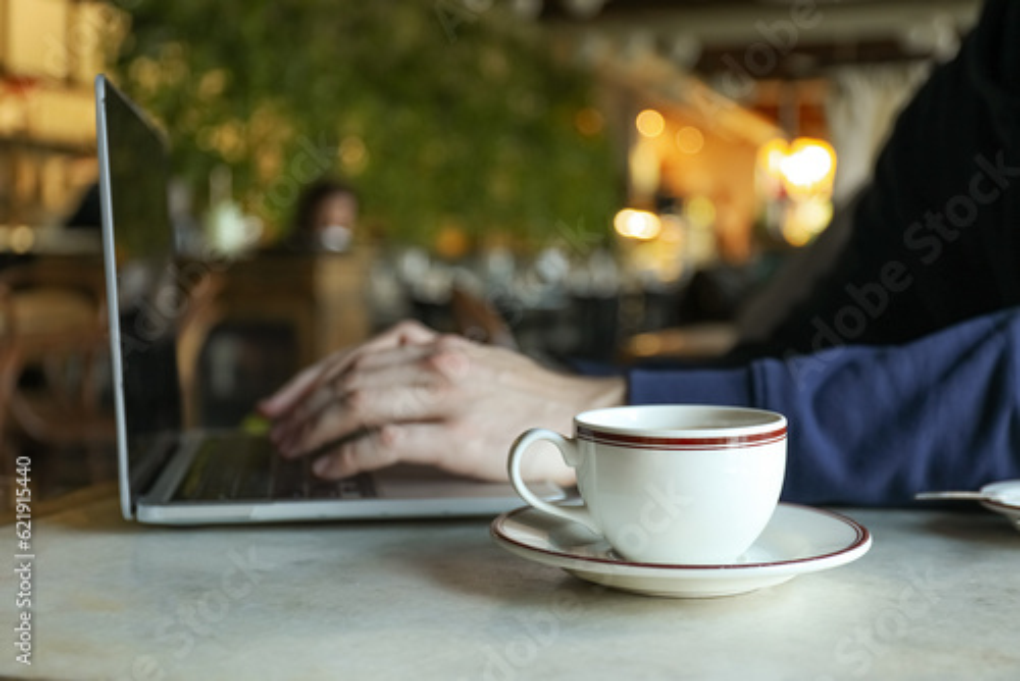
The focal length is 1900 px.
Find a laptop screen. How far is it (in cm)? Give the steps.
Location: (137, 280)
Opposite edges: (100, 76), (133, 496)
Span in pixels = sqrt((133 - 100)^2 + (496 - 76)^2) = 421 px
Physical span: about 22.2 cm
Distance from the camera = focal length * physical span / span in pixels = 1900 * 22.2 / 421 = 100.2 cm
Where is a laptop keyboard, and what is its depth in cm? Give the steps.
Location: (260, 476)
Opposite edges: (188, 469), (372, 486)
Span in pixels = sqrt((372 - 188)^2 + (486 - 469)^2) = 185 px
Physical span: about 9.5 cm
Distance from the camera = focal length * physical span / span in pixels = 1900 * 9.5 / 185 = 97.6 cm
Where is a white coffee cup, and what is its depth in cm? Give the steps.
Location: (670, 478)
Opposite edges: (511, 474), (782, 482)
Span in pixels = sqrt((782 - 511)^2 + (482 - 474)^2) = 271 px
Physical span: about 10.7 cm
Distance from the camera = focal length * physical span / span in pixels = 1900 * 10.7 / 271 = 75.0 cm
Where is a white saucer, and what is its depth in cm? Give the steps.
Location: (747, 573)
Opposite edges: (494, 537), (861, 553)
Span in pixels = sqrt((861 - 494)^2 + (553 - 537)^2) = 367 px
Physical span: about 15.0 cm
Distance from the camera = focal length * physical span / span in pixels = 1900 * 15.0 / 367 = 77.7 cm
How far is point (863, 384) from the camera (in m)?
0.899
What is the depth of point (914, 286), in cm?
117.6
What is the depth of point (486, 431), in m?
0.913
